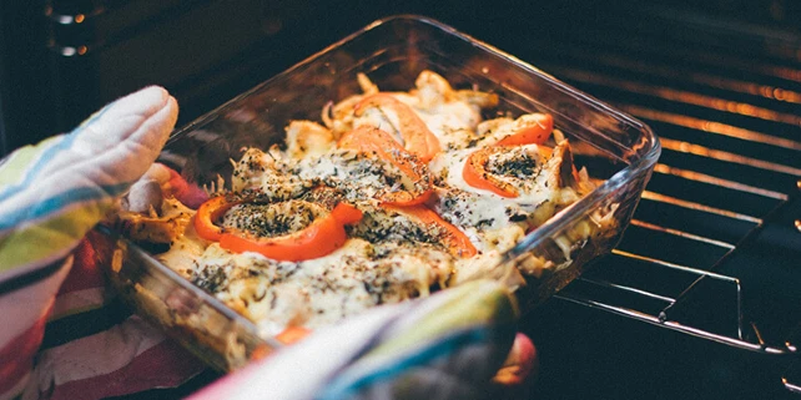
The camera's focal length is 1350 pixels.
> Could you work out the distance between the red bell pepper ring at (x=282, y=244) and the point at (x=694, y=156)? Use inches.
13.8 in
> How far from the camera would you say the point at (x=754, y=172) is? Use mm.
878 mm
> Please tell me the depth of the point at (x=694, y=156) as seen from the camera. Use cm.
88.6 cm
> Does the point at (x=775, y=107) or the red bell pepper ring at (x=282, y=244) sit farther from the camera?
the point at (x=775, y=107)
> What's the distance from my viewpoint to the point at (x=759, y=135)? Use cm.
91.3 cm
